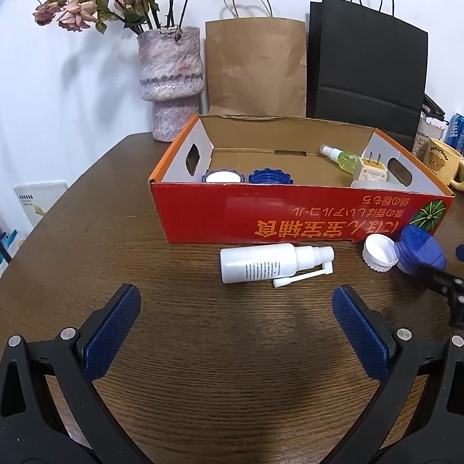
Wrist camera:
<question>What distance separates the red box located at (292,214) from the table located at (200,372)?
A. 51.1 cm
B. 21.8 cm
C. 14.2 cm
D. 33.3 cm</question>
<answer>C</answer>
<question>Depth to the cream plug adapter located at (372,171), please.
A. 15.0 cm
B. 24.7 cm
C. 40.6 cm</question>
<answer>B</answer>
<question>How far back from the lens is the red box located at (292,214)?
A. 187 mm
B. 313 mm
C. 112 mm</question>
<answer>A</answer>
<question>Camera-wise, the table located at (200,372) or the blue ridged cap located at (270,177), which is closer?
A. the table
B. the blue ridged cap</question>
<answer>A</answer>
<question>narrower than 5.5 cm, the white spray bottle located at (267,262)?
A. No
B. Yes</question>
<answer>B</answer>
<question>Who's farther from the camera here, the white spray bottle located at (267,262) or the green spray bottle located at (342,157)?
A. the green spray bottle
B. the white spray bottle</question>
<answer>A</answer>
